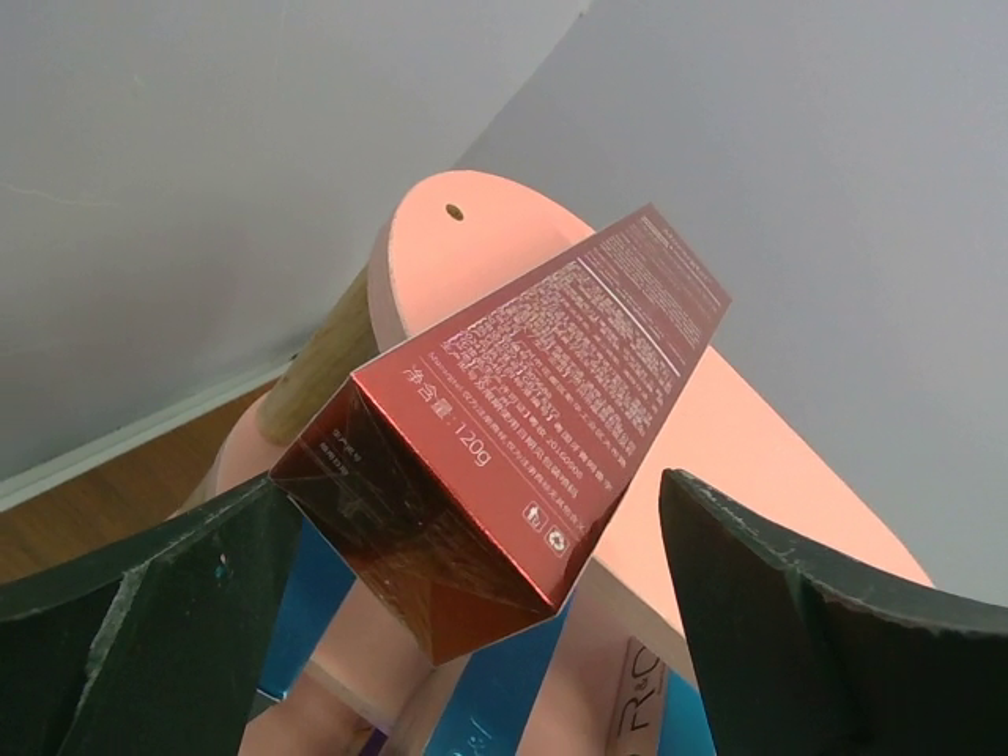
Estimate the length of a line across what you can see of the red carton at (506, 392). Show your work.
True span ≈ 5.5 cm
Endpoints: (444, 321), (612, 514)
Span in the image = sqrt((612 - 444)^2 + (514 - 321)^2) = 256 px
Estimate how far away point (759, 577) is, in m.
0.091
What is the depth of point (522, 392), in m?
0.138
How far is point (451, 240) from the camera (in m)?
0.223
